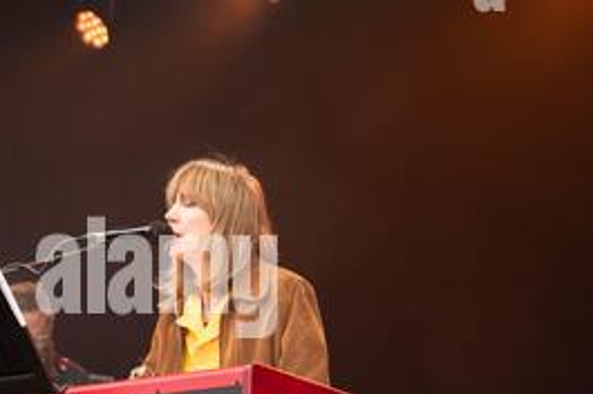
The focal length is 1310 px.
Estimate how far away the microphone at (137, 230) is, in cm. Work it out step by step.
Edge pixels: (79, 238), (166, 224)
Actual span across the view ≈ 20.2 cm
Span in the image = √((166 − 79)² + (238 − 224)²) = 88 px
Distance from the camera = focal length × actual span / span in the image = 1310 × 20.2 / 88 = 300.7 cm
